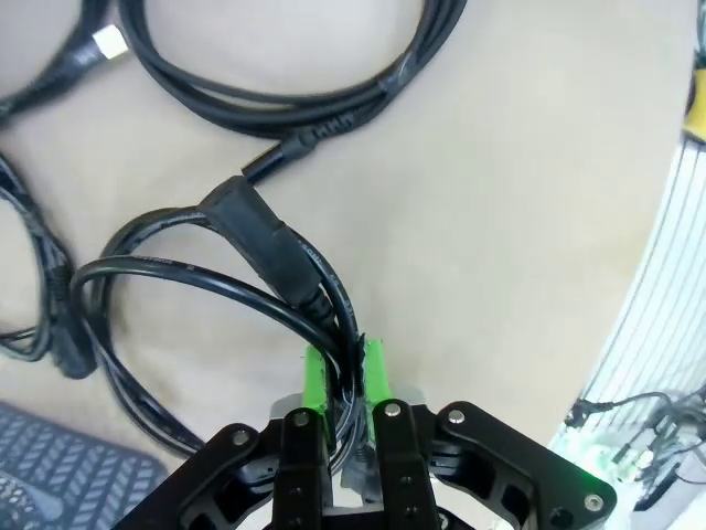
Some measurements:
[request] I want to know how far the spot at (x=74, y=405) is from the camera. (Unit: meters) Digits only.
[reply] 0.246
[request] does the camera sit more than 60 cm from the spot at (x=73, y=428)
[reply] No.
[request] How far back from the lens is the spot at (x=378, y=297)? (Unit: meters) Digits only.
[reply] 0.220
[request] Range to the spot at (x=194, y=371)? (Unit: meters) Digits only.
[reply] 0.235
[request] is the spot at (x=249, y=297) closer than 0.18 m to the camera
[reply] Yes.
